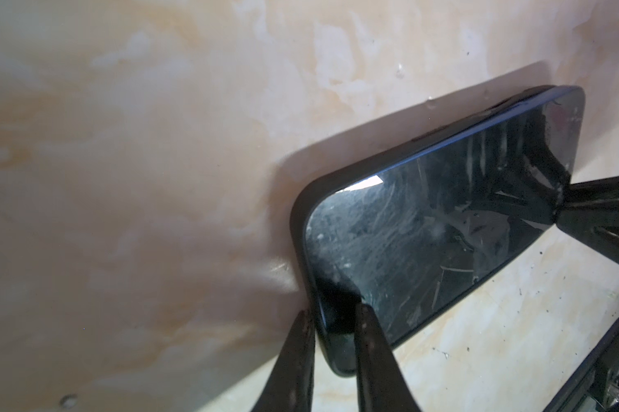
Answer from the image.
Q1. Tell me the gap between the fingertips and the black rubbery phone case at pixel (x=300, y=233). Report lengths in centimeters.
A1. 4 cm

